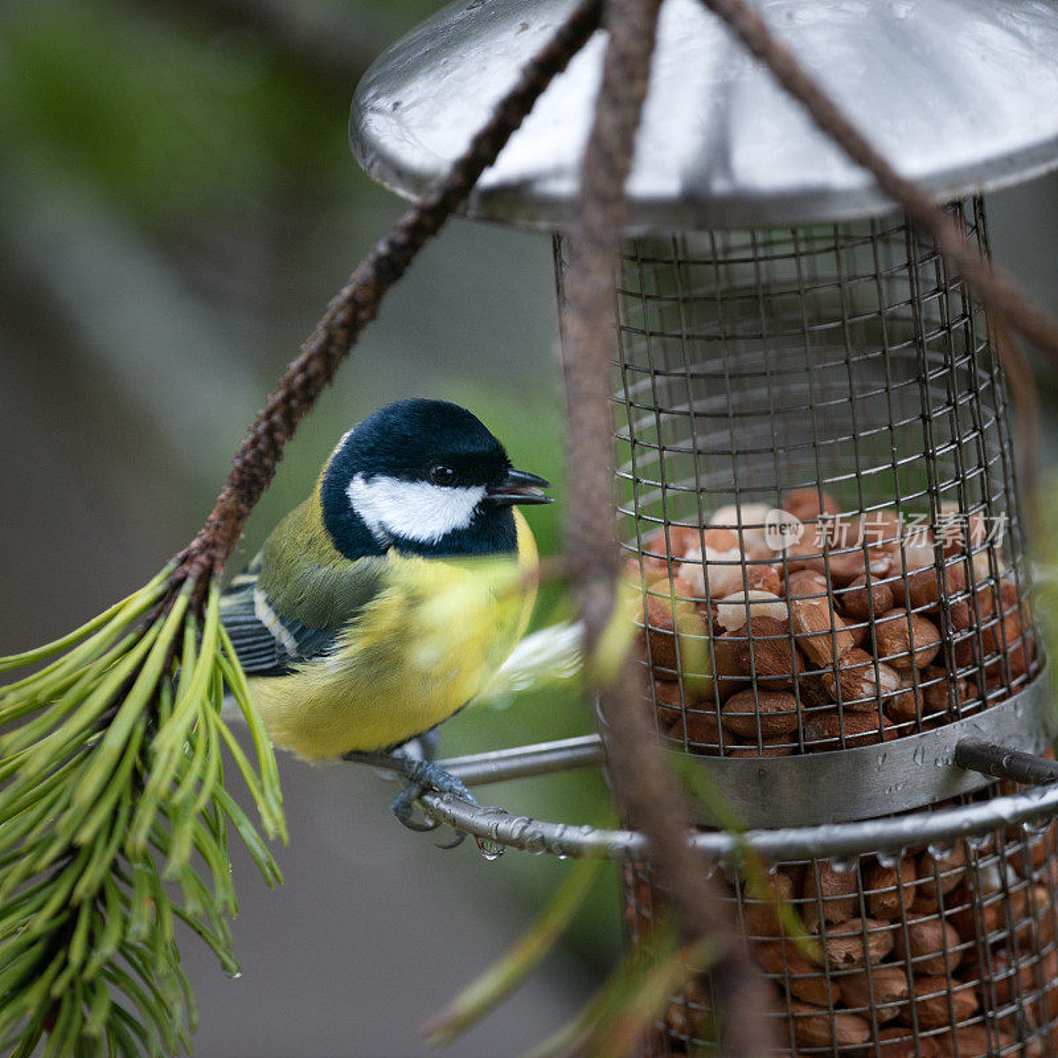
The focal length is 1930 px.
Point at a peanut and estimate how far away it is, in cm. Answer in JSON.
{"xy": [848, 728], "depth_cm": 41.0}
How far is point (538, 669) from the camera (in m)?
0.451
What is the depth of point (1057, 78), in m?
0.327
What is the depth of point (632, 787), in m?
0.253
